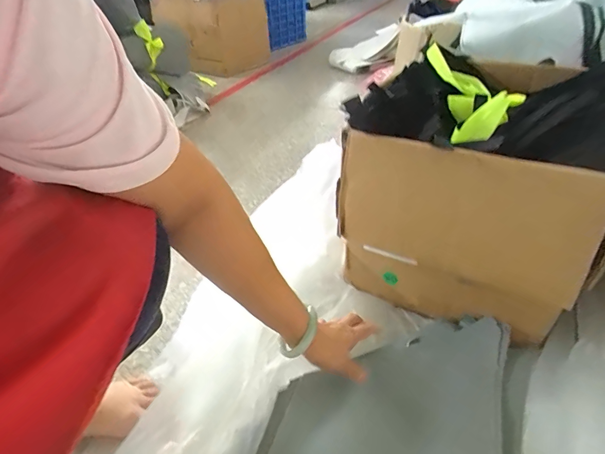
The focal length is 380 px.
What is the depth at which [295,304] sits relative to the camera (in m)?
0.455

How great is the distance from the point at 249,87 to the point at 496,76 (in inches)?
51.86

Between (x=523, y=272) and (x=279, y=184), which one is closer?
(x=523, y=272)

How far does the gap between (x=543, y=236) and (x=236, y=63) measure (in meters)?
1.712

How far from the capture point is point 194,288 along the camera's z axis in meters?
0.783

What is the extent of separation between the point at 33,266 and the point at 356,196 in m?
0.442

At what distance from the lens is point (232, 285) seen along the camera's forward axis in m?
0.422

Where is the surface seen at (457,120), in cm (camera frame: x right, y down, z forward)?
(31.0, -21.3, 75.3)

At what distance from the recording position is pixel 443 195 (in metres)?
0.542

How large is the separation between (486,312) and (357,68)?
1.601m

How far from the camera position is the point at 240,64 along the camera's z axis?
1.864 m

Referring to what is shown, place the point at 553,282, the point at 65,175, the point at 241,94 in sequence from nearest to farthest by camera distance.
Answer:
the point at 65,175
the point at 553,282
the point at 241,94

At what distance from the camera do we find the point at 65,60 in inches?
7.71

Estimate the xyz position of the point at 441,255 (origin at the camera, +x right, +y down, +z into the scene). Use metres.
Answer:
(0.211, 0.043, 0.573)

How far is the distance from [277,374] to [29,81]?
50.4cm

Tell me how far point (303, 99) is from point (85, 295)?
1.650 m

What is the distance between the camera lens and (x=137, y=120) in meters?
0.260

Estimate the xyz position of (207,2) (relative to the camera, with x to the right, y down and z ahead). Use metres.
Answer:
(-0.449, -1.054, 1.774)

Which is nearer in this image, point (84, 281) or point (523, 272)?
point (84, 281)

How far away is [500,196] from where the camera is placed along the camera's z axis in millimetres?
499

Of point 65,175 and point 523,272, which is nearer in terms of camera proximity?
point 65,175

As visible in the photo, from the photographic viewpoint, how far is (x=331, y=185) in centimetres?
98.2

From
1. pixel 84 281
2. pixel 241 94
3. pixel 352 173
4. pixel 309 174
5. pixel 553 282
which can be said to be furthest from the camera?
pixel 241 94
